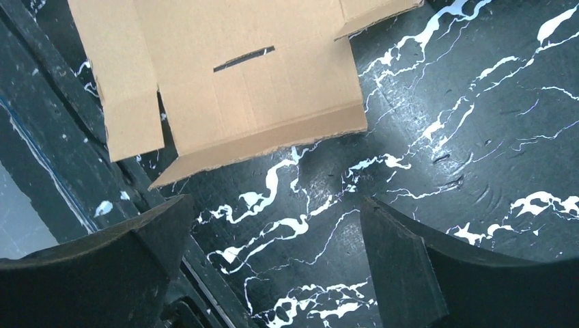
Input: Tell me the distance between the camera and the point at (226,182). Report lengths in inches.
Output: 11.0 inches
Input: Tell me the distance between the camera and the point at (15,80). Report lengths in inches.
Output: 13.0 inches
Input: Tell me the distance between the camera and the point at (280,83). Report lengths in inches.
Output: 10.0 inches
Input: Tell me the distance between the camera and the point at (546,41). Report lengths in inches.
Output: 8.0 inches
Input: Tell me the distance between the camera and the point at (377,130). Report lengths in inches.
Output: 9.4 inches
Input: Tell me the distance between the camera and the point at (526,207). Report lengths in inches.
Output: 8.7 inches
